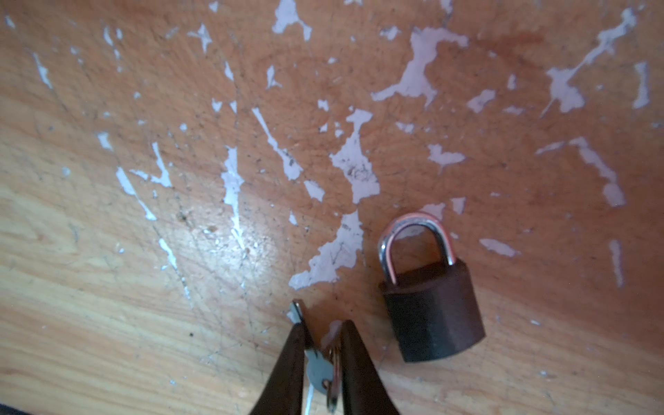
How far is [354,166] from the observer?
9.0cm

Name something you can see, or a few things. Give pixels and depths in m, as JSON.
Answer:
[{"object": "small silver key", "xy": [318, 370], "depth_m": 0.097}, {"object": "wooden table", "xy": [107, 287], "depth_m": 0.099}, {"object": "small dark padlock", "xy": [431, 309], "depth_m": 0.082}]

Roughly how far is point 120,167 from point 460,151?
0.13m

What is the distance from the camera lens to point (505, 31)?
8.2cm

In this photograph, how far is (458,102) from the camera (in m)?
0.09

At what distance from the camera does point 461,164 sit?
89 millimetres

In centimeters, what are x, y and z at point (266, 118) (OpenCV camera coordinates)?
(-2.2, -2.9, 8.8)

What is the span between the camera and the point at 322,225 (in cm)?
9.3

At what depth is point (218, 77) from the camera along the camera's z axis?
0.09 metres

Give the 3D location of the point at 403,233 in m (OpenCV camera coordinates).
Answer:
(0.031, 0.012, 0.092)

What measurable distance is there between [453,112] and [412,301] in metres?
0.07

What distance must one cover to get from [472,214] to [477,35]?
0.06 metres

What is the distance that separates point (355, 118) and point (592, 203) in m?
0.10

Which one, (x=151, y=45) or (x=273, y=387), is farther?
(x=151, y=45)

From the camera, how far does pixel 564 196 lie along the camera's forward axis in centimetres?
8.9

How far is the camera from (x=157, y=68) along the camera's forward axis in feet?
0.28

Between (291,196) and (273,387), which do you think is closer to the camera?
(273,387)
